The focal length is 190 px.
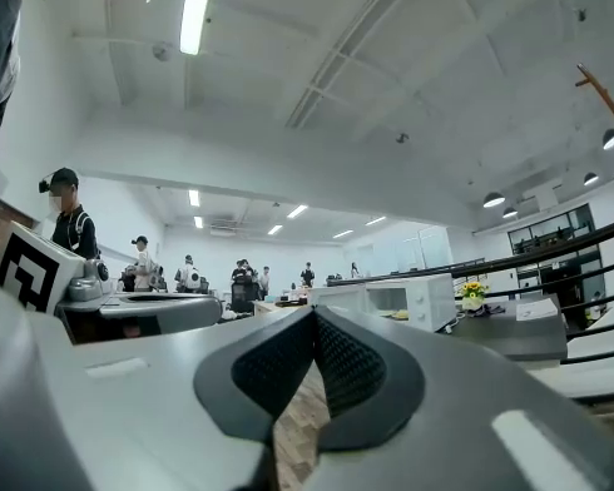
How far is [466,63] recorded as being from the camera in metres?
1.36

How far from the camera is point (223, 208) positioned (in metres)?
5.54

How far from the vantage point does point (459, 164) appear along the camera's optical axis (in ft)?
11.31

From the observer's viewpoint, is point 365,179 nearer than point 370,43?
No

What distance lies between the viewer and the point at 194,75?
5.479ft

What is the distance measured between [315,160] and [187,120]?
197.8 centimetres

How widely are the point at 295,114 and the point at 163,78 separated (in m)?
1.94

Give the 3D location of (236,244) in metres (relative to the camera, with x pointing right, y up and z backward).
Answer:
(-2.426, -0.017, -6.360)

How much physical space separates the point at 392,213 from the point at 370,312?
9.164 feet

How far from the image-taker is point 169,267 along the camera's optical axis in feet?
18.38

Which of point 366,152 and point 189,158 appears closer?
point 189,158

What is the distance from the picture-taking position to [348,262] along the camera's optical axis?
19.970 ft

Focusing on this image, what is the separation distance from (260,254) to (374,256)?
3.73m

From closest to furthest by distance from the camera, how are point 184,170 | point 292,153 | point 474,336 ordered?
point 474,336 < point 184,170 < point 292,153

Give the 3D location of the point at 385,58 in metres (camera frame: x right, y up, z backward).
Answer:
(1.008, 2.391, -1.600)

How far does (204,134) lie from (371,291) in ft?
8.78

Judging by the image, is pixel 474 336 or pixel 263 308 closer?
pixel 474 336

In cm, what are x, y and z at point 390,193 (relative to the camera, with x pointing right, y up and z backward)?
(163.5, 98.8, -339.2)

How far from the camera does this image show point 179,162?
195.3 cm

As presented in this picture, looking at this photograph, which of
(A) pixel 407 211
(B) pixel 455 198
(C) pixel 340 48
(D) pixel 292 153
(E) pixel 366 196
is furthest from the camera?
(B) pixel 455 198

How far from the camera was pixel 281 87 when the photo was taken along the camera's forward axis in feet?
6.59

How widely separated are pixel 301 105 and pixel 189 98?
166.4 centimetres

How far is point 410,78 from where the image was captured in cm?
182.6
